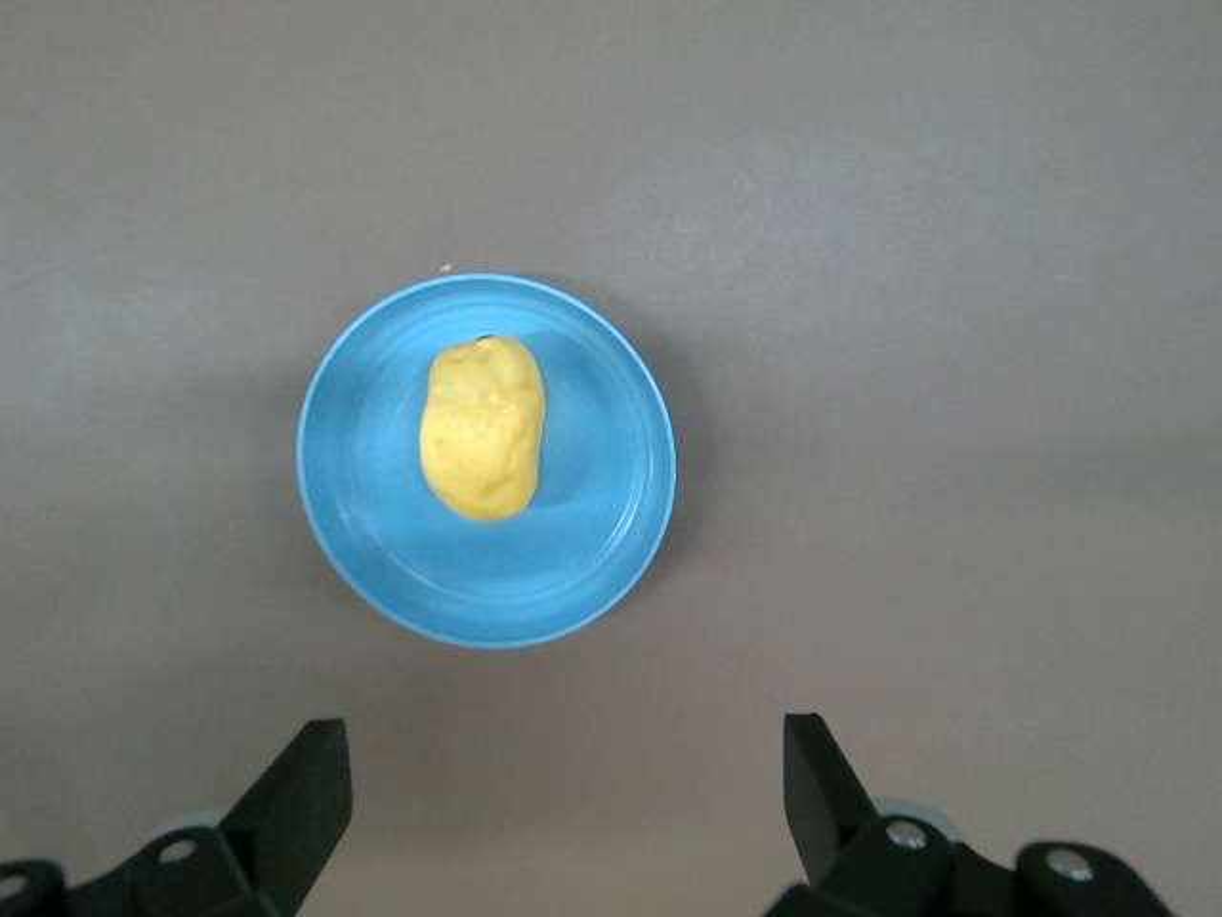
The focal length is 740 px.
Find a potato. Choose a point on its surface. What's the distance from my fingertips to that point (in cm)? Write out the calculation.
Where the fingertips would meet: pixel (566, 730), depth ≈ 16.4 cm
Potato: pixel (482, 430), depth ≈ 35.4 cm
Ahead = object depth - fingertip depth = 35.4 - 16.4 = 19.0 cm
Right of the fingertips ≈ -5.3 cm
Down from the fingertips ≈ -7.4 cm
Distance = sqrt(ahead^2 + right^2 + down^2) = sqrt(19.0^2 + (-5.3)^2 + (-7.4)^2) = 21.1 cm
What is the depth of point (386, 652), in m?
0.434
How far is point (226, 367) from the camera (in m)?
0.404
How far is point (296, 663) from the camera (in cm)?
43.8
